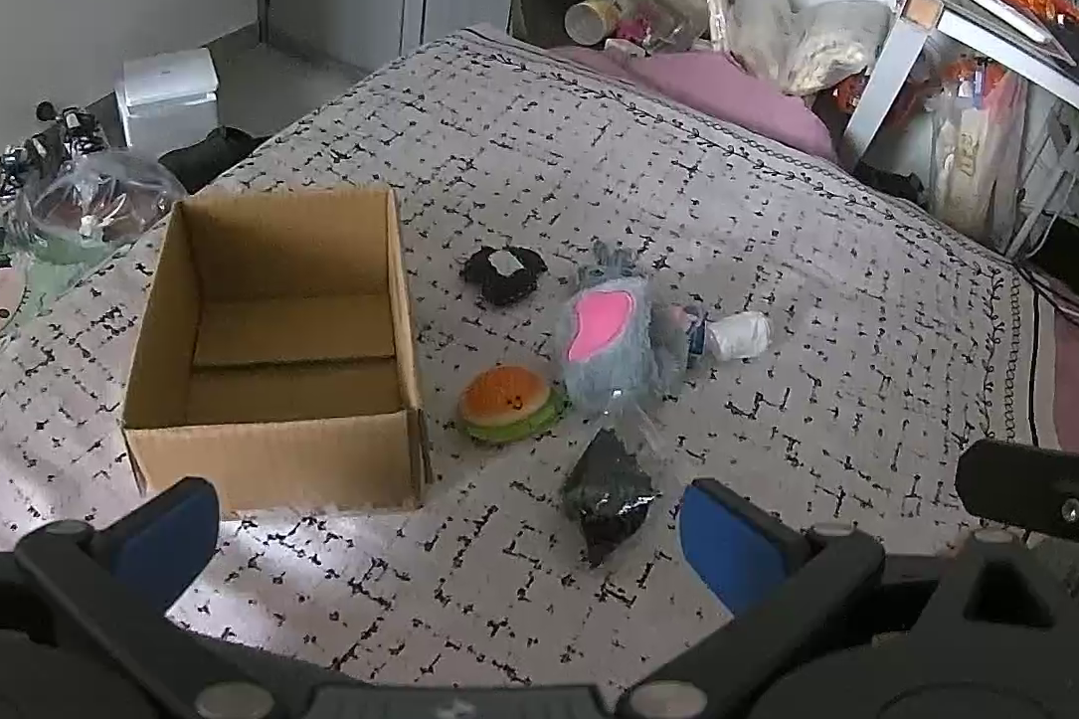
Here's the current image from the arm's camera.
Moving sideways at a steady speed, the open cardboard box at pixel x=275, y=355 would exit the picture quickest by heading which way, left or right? left
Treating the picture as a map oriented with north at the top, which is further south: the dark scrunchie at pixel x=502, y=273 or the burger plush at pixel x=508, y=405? the burger plush
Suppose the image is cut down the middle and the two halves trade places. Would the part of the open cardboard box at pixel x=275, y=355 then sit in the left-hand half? no
